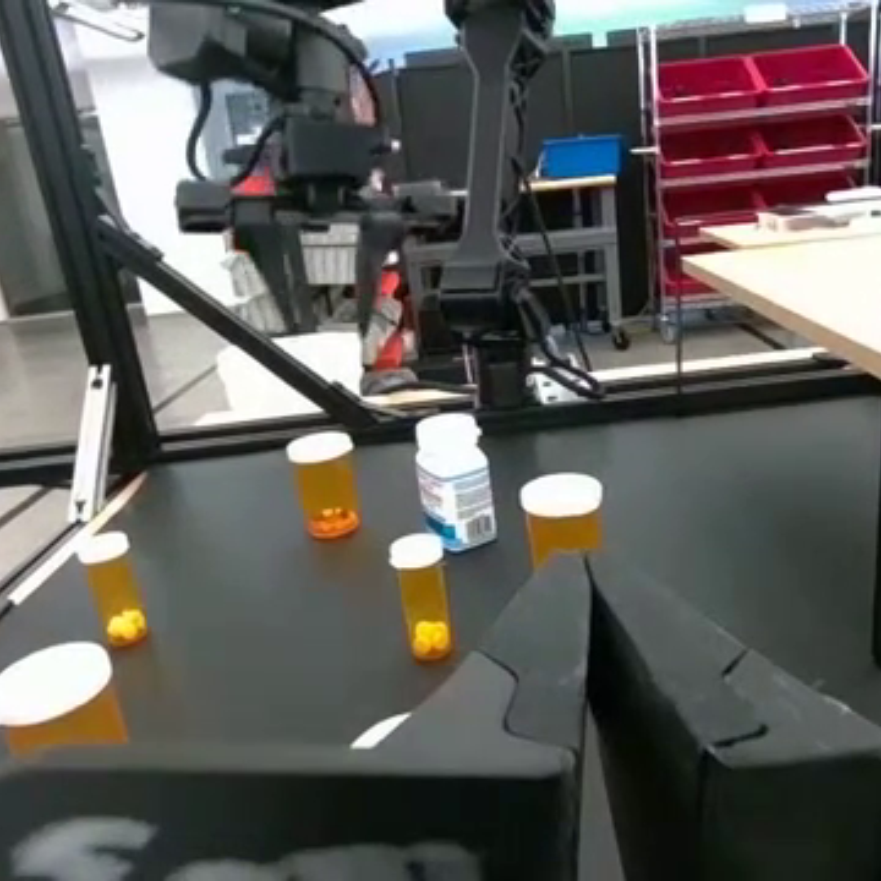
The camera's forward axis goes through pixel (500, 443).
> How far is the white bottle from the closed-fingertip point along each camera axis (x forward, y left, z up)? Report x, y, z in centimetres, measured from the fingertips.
[40.3, 4.2, 0.6]
